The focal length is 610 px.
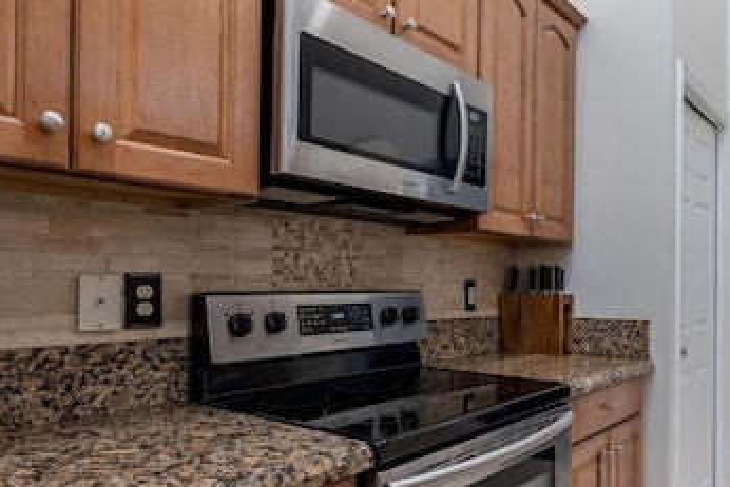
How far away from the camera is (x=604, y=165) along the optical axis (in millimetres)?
2274

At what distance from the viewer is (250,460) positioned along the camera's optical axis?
37.9 inches

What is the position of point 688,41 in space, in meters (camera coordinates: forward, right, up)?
(2.29, 1.30, 0.82)

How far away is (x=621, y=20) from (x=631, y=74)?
0.23m

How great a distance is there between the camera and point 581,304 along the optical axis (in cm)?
229

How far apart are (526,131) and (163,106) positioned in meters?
1.29

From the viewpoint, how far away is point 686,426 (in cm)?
235

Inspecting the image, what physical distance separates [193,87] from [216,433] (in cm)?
63

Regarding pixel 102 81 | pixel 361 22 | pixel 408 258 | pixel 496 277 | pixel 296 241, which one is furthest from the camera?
pixel 496 277

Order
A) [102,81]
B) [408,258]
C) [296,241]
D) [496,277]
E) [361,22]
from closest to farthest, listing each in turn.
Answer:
[102,81]
[361,22]
[296,241]
[408,258]
[496,277]

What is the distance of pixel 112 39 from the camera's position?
1.13 meters

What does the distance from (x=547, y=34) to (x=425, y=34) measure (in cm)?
73

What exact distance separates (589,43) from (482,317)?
1.19 m

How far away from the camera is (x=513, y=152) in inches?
79.6

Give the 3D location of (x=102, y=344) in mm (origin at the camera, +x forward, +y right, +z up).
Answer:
(1350, -509, -210)

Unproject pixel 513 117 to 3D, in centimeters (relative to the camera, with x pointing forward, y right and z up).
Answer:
(203, 51, 43)

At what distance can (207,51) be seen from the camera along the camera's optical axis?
1246mm

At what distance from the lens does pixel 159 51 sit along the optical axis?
1186mm

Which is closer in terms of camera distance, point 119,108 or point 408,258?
point 119,108

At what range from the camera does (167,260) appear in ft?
4.84

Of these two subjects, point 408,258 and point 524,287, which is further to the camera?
point 524,287

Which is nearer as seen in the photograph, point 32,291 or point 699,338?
point 32,291

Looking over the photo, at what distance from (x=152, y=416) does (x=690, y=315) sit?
2113mm
